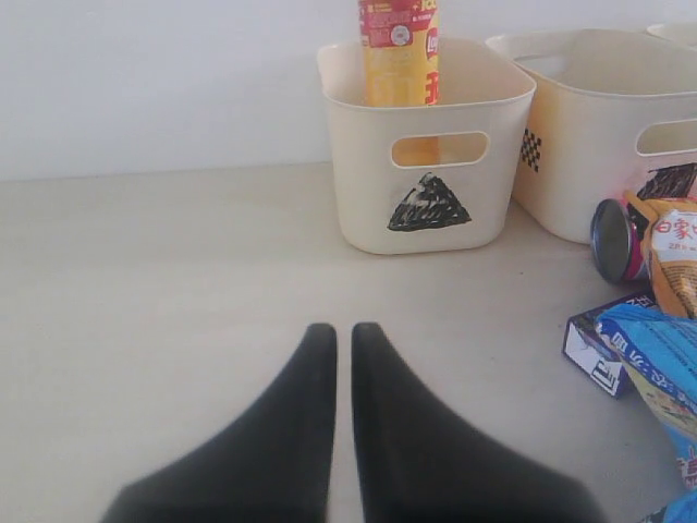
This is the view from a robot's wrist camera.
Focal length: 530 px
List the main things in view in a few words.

cream bins, yellow and red canister, metal can, small dark box, orange packet, blue packet, table, black gripper

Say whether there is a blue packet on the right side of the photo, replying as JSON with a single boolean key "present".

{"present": true}

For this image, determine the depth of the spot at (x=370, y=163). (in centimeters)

42.8 centimetres

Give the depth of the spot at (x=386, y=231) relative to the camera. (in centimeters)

47.3 centimetres

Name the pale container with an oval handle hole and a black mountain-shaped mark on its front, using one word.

bin

